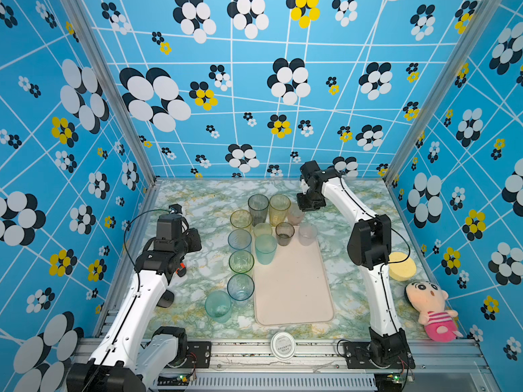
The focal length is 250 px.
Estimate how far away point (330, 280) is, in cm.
90.3
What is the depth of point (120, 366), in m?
0.39
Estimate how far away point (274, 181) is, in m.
1.23
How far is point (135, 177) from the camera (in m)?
1.13
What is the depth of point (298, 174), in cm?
127.4
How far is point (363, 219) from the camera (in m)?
0.62
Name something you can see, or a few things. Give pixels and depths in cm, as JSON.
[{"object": "clear dotted glass", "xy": [307, 233], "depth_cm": 100.9}, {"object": "blue short glass", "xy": [238, 239], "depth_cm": 92.9}, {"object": "blue glass", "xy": [240, 289], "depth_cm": 86.0}, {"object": "teal glass", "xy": [266, 246], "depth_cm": 93.9}, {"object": "teal glass lowest", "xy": [218, 305], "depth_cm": 84.3}, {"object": "white round lid", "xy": [283, 347], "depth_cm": 71.3}]
